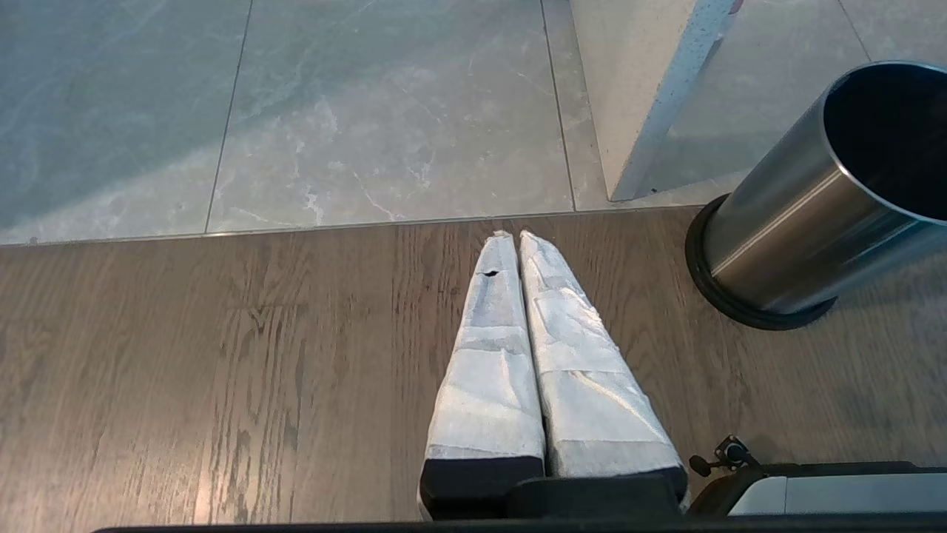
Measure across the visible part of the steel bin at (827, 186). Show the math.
Actual size ≈ 17.8 cm
Edges: (781, 138), (900, 261)
Apparent size = sqrt((900 - 781)^2 + (261 - 138)^2) = 171 px
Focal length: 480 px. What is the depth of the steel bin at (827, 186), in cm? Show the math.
Depth = focal length * actual size / apparent size = 480 * 17.8 / 171 = 50.0 cm
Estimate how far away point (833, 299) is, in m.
0.697
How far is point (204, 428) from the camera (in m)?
0.663
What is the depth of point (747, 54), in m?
0.929
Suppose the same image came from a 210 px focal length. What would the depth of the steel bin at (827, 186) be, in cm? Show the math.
Depth = focal length * actual size / apparent size = 210 * 17.8 / 171 = 21.9 cm
